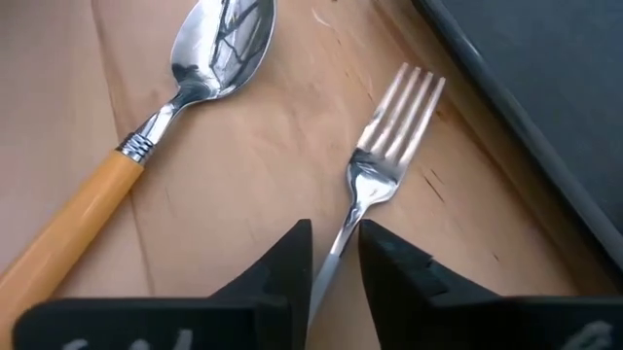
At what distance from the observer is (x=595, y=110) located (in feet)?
0.444

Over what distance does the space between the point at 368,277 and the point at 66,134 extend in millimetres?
120

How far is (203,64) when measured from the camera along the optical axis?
0.121 meters

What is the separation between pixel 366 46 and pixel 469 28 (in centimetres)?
5.4

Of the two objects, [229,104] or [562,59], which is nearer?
[229,104]

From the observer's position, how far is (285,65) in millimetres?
136

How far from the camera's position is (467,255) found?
0.108 meters

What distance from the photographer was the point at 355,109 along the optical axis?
127mm

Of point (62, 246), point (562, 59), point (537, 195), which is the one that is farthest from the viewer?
point (562, 59)

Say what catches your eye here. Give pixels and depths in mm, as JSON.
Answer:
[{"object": "fork", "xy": [383, 159], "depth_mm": 117}]

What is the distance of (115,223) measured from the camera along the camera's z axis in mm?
105

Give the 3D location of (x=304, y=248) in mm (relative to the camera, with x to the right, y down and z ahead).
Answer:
(-1, 19, 82)

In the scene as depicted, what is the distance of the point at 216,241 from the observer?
0.341ft

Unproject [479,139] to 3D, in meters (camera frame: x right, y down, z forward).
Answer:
(0.070, -0.015, 0.128)

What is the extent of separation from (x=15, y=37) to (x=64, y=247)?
107mm

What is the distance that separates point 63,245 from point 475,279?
0.434 feet

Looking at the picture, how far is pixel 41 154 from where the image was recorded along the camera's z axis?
0.113 m

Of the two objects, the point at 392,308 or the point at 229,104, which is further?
the point at 229,104
